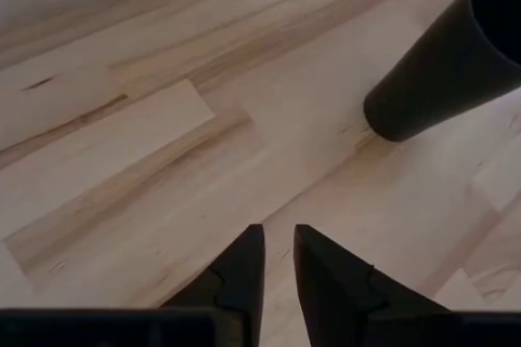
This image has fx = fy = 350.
Does the black cup @ (443,80) lie on the left-hand or right-hand side of the gripper?
right
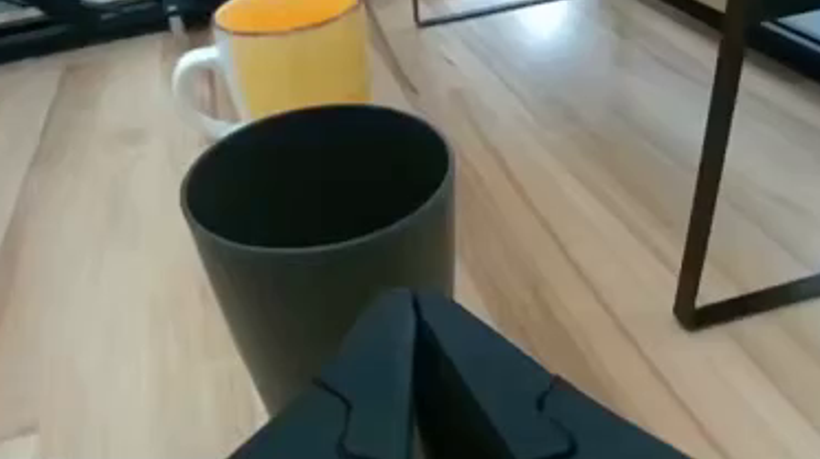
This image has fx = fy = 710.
Does the black cup @ (319,189) lie on the left-hand or right-hand side of the gripper?
left
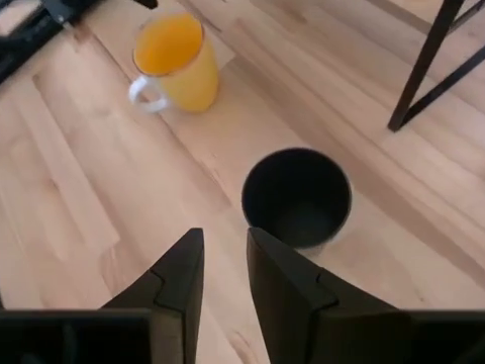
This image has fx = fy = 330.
Does the orange mug @ (193,86) lie on the left-hand or right-hand side of the gripper?
left
